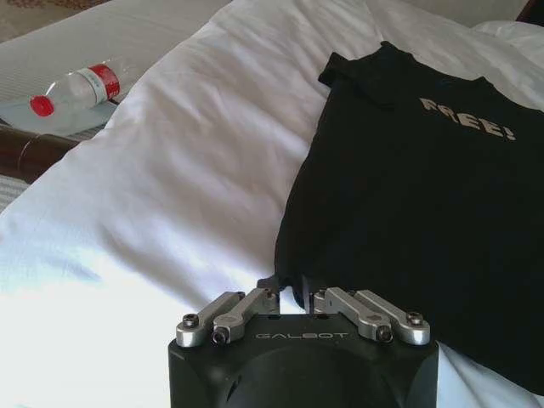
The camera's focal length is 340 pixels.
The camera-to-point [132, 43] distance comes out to 90.1 centimetres.
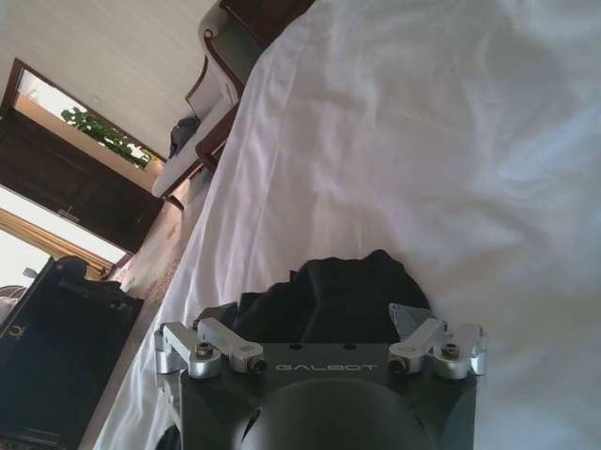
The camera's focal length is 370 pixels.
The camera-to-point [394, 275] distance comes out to 29.9 centimetres.
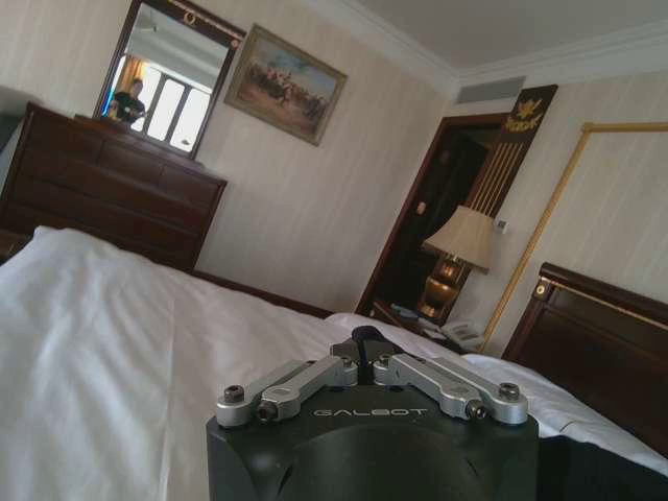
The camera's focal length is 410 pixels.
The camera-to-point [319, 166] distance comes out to 346.3 centimetres.
